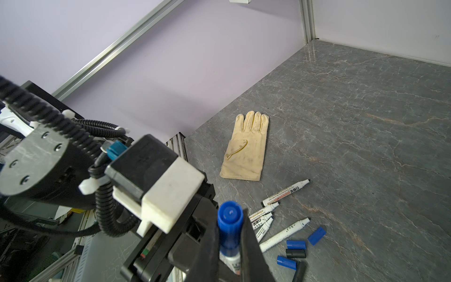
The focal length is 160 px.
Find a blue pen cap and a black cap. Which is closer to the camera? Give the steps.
Blue pen cap: at (231, 210), depth ≈ 8.2 cm
Black cap: at (293, 254), depth ≈ 29.6 cm
Depths: 8.2 < 29.6
Closer: blue pen cap
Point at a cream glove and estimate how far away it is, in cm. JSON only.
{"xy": [245, 153], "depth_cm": 49.6}
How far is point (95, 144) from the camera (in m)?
0.107
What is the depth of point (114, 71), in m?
0.546
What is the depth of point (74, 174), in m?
0.123
